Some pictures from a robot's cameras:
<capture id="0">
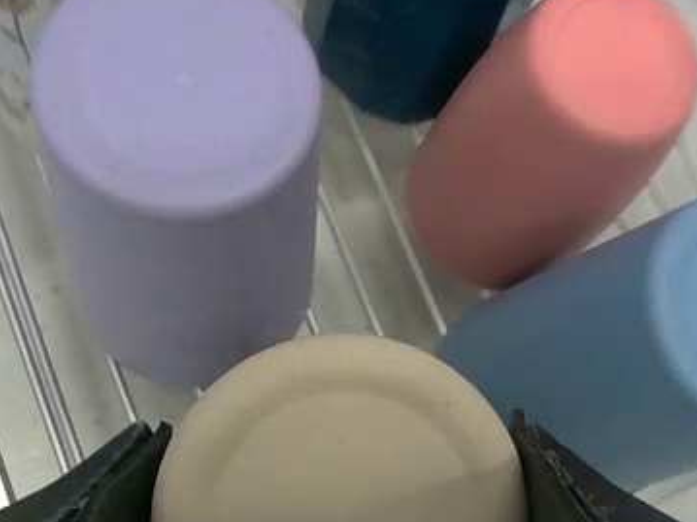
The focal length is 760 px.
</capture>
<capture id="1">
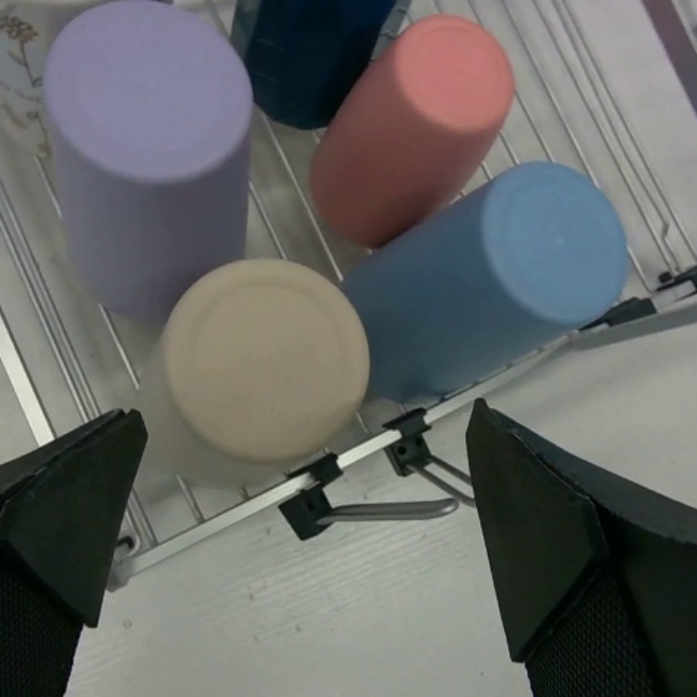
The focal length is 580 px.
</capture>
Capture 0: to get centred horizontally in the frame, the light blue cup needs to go left.
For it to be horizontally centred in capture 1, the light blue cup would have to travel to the left.
